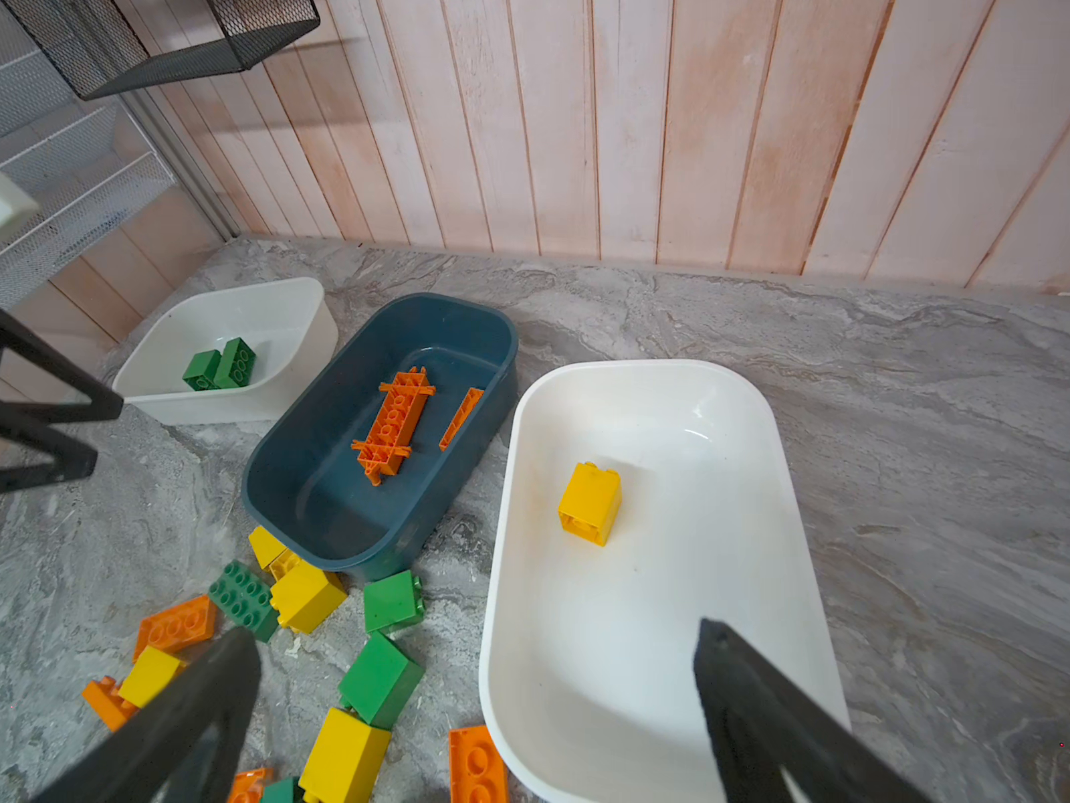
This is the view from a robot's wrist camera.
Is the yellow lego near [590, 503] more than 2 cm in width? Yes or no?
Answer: Yes.
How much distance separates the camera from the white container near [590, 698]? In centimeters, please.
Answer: 27.0 cm.
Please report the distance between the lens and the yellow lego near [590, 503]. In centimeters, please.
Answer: 30.8 cm.
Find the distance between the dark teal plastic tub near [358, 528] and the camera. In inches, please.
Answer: 15.1 in.
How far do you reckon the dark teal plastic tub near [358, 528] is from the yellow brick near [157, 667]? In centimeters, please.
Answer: 16.2 cm.
